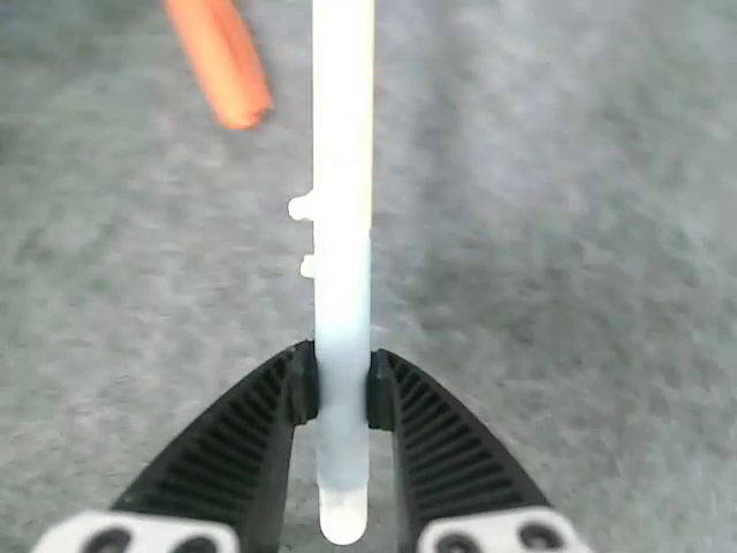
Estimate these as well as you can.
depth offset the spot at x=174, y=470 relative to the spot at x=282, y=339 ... -0.088 m
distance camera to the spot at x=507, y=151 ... 0.173 m
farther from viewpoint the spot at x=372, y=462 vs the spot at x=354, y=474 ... The spot at x=372, y=462
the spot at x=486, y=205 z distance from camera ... 0.175 m
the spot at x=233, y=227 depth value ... 0.170 m
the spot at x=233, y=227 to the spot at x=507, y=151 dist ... 0.094 m
